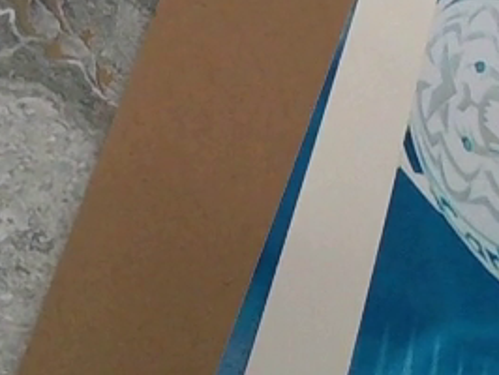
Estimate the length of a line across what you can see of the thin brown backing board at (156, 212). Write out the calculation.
Real span ≈ 4.7 cm
Edges: (89, 187), (259, 251)
Span in the image = √((259 - 89)² + (251 - 187)²) = 182 px
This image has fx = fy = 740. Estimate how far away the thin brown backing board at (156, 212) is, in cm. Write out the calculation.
Distance = focal length × real span / span in the image = 740 × 4.7 / 182 = 19.1 cm
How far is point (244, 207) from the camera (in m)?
0.193
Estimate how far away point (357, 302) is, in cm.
19.1
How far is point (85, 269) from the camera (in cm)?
17.7
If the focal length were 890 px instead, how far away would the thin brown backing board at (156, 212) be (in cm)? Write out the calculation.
Distance = focal length × real span / span in the image = 890 × 4.7 / 182 = 23.0 cm
